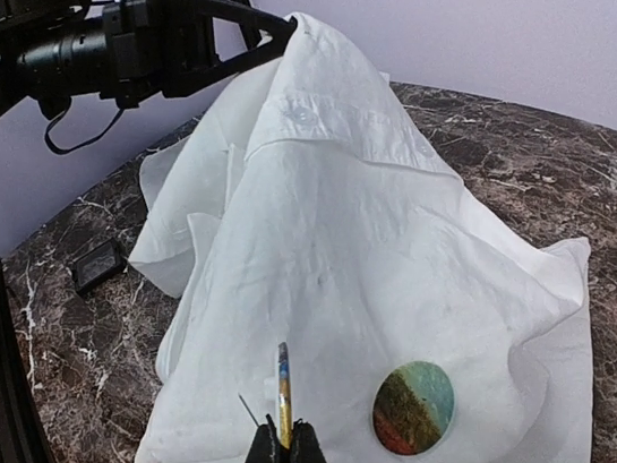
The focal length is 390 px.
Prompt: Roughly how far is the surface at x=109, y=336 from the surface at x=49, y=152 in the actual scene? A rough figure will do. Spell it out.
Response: forty-three centimetres

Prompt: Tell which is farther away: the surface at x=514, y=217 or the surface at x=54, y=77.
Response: the surface at x=514, y=217

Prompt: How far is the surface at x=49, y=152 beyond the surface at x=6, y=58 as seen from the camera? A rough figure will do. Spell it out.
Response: thirty-eight centimetres

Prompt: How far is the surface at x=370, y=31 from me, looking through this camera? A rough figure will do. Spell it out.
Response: sixty-one centimetres

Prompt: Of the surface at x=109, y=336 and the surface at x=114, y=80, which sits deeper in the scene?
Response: the surface at x=109, y=336

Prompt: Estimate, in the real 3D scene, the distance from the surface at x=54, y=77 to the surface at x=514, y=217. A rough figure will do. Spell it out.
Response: forty centimetres

